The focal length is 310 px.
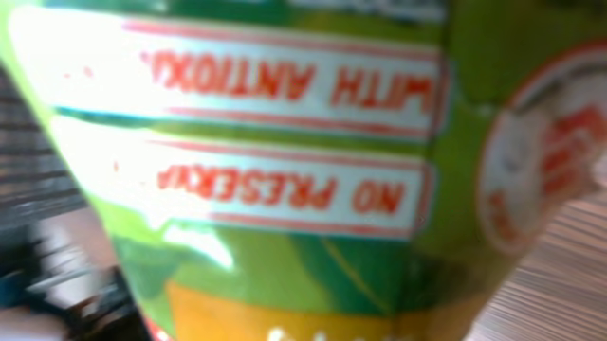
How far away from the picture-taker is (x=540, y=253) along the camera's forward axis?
0.725ft

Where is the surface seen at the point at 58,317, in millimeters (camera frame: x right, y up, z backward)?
(-307, -189, -385)

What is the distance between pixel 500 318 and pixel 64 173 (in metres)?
0.57

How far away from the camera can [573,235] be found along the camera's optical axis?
0.687 ft

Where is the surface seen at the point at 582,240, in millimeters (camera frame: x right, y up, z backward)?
(192, -48, -207)

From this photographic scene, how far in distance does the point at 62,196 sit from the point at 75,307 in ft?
0.55

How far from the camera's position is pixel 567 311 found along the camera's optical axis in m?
0.21

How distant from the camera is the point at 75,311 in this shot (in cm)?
40.5

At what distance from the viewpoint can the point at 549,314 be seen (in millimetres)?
220

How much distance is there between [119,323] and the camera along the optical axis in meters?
0.46

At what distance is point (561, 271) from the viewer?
21.5 centimetres

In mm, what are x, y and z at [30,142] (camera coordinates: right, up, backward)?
(-380, 37, -428)

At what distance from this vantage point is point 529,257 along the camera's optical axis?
0.23m

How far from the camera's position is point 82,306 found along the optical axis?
41.4 cm
